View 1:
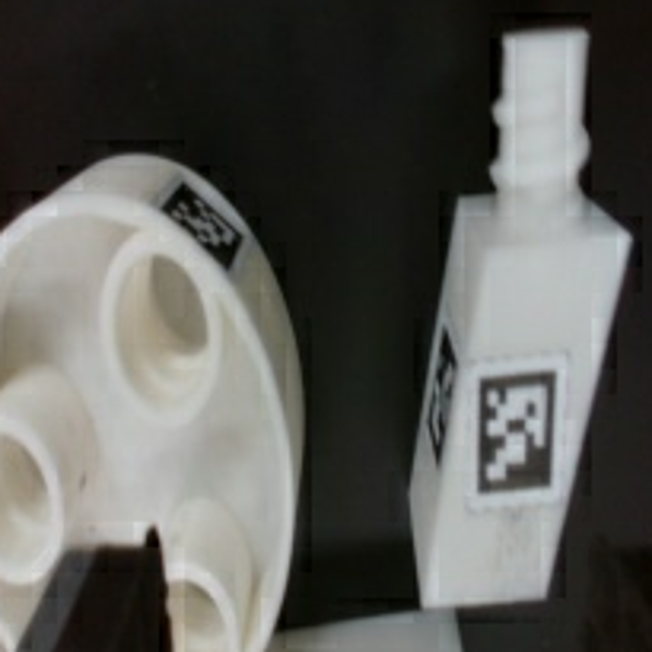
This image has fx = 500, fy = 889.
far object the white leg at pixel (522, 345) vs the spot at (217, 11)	the spot at (217, 11)
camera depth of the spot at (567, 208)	12.7cm
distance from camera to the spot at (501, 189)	13.2cm
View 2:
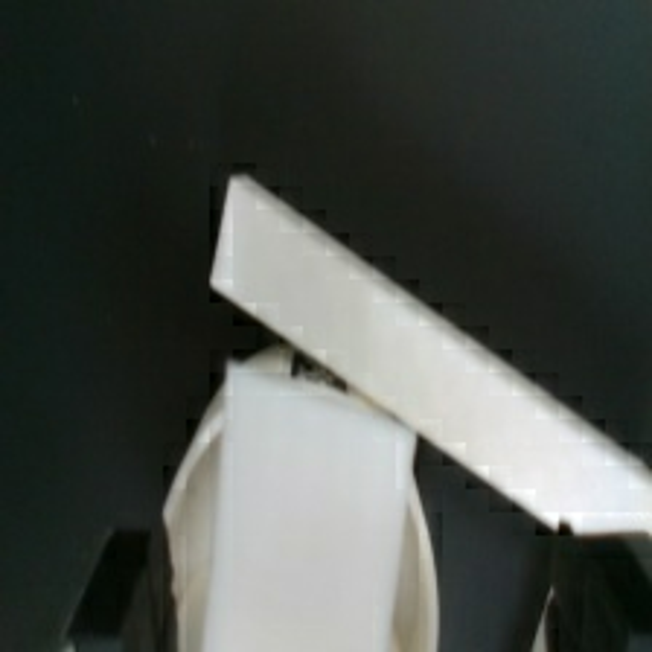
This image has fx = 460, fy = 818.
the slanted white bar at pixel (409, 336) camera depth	15.3cm
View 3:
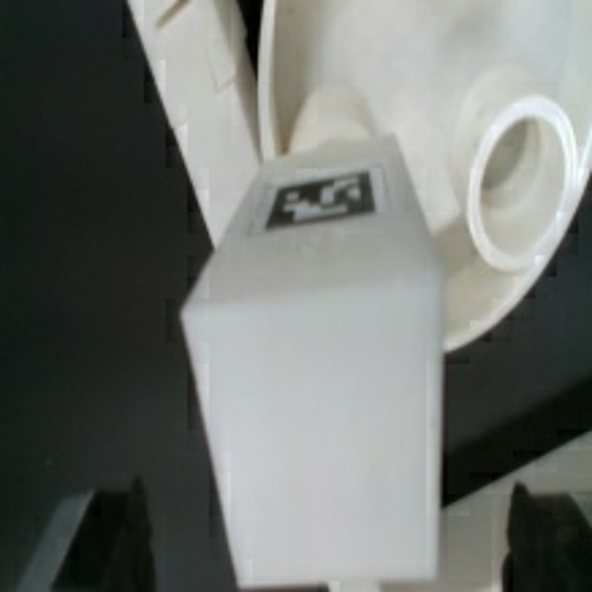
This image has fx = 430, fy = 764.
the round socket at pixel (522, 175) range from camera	14.7cm
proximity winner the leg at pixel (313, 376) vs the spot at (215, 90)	the leg at pixel (313, 376)
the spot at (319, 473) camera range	6.7cm
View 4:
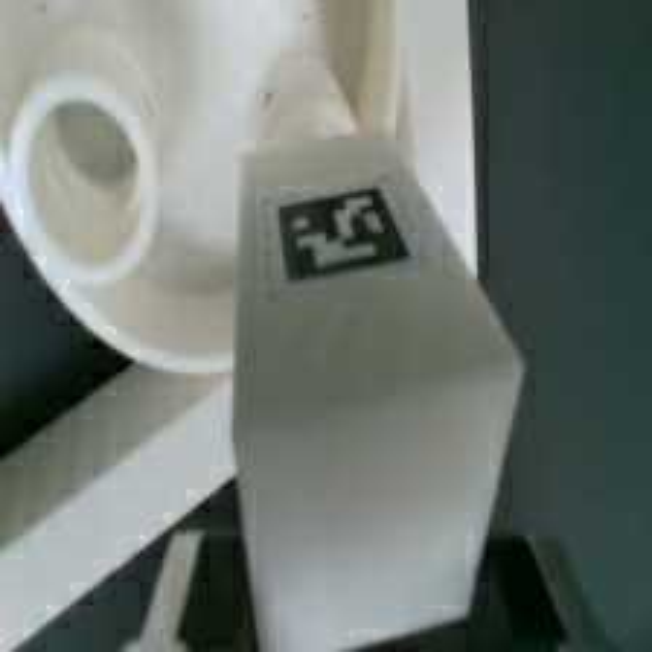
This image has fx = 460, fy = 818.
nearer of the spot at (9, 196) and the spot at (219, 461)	the spot at (9, 196)
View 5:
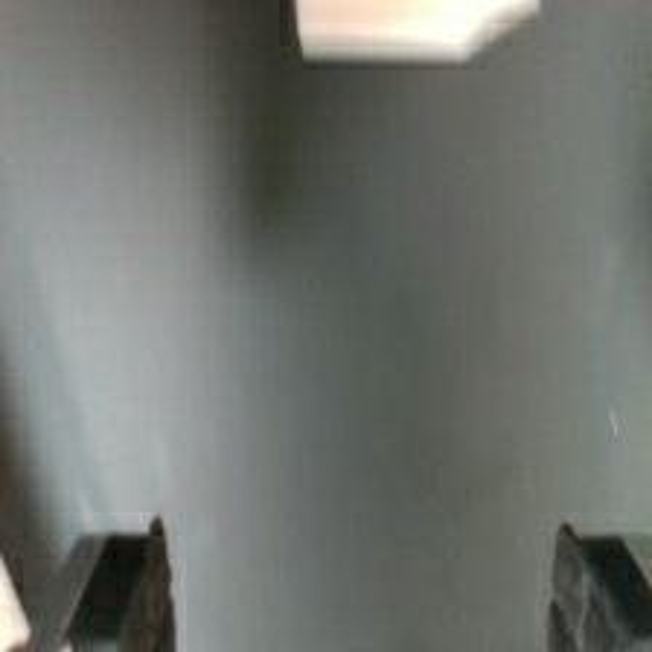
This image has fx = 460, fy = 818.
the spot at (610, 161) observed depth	11.3cm
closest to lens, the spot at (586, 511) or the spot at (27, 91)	the spot at (27, 91)
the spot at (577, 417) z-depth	12.9cm
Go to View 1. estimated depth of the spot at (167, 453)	16.8cm
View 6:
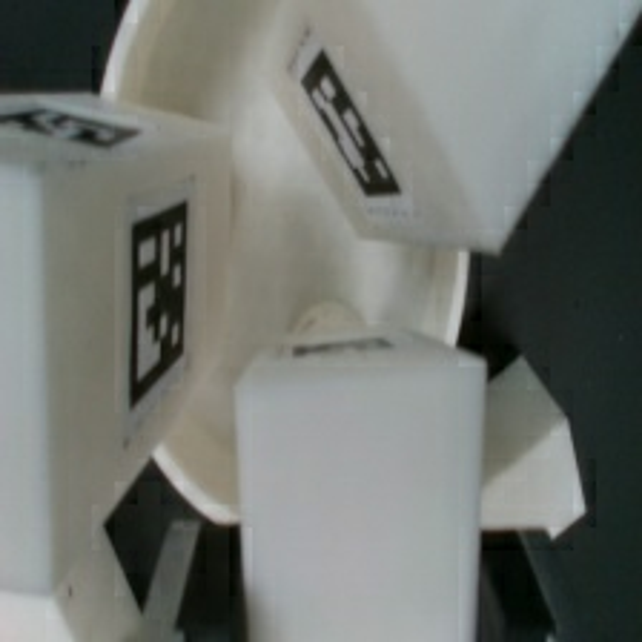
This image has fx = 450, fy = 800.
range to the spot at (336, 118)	8.9cm
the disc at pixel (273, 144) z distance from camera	13.9cm
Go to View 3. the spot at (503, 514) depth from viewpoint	19.3cm
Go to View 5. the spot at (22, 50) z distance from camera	10.4cm
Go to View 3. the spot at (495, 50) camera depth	14.1cm
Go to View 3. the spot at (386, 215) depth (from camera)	7.3cm
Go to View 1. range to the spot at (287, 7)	14.9cm
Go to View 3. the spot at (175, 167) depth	16.2cm
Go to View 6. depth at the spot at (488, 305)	16.1cm
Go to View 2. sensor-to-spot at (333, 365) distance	15.4cm
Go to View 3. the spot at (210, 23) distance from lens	11.9cm
